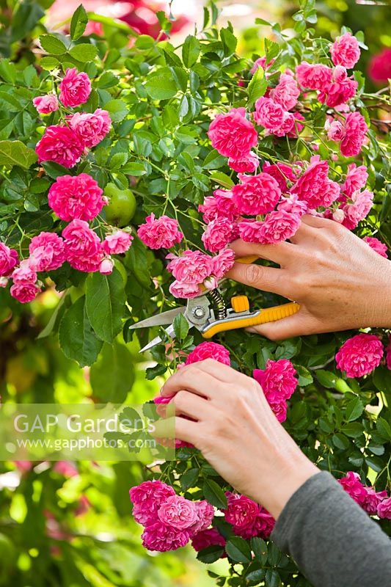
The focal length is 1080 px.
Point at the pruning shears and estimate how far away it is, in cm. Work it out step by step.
Position in the image: (217, 313)
Edge pixels: (129, 326), (298, 304)
Size in pixels = √((298 − 129)² + (326 − 304)²) = 170 px
Physical size ≈ 16.6 cm
Distance from the camera = focal length × physical size ÷ size in pixels = 1080 × 16.6 ÷ 170 = 105.5 cm
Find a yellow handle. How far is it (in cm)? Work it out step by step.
Position in the image: (255, 320)
Edge pixels: (202, 334), (299, 306)
Size in pixels = √((299 − 202)² + (334 − 306)²) = 101 px
Physical size ≈ 9.9 cm
Distance from the camera = focal length × physical size ÷ size in pixels = 1080 × 9.9 ÷ 101 = 105.9 cm
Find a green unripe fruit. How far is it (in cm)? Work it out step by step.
Position in the image: (119, 205)
Edge pixels: (114, 183), (122, 227)
Size in pixels = √((122 − 114)² + (227 − 183)²) = 45 px
Physical size ≈ 4.2 cm
Distance from the camera = focal length × physical size ÷ size in pixels = 1080 × 4.2 ÷ 45 = 100.8 cm
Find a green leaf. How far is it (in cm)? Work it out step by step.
Position in the image: (106, 304)
Edge pixels: (104, 275), (106, 342)
Size in pixels = √((106 − 104)² + (342 − 275)²) = 67 px
Physical size ≈ 6.4 cm
Distance from the camera = focal length × physical size ÷ size in pixels = 1080 × 6.4 ÷ 67 = 103.2 cm
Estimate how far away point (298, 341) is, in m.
1.07
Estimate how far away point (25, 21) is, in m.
1.37
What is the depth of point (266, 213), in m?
1.02
